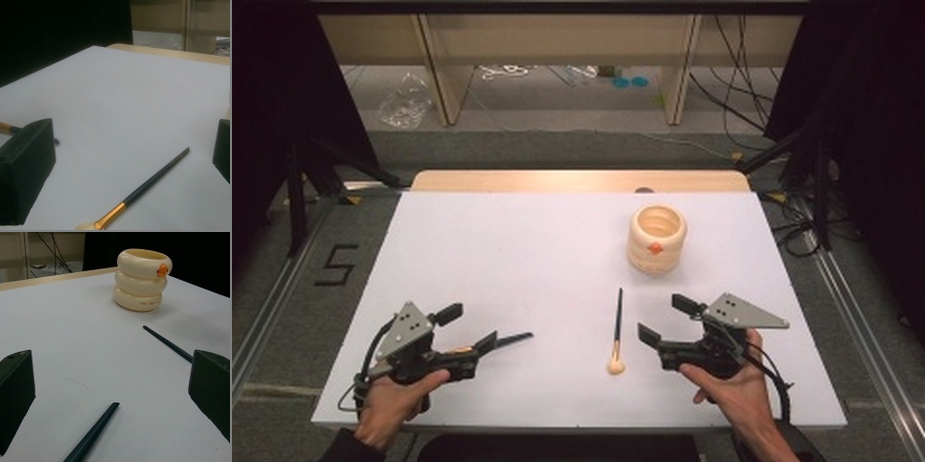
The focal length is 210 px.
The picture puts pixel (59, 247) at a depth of 62.3 in.
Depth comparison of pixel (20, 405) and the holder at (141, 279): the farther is the holder at (141, 279).
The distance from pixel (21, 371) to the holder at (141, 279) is 13.0 in.
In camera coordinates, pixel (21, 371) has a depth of 3.1 in.
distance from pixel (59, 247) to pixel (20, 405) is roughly 69.0 in
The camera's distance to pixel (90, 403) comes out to 8.5 in.
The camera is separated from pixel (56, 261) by 65.5 in.
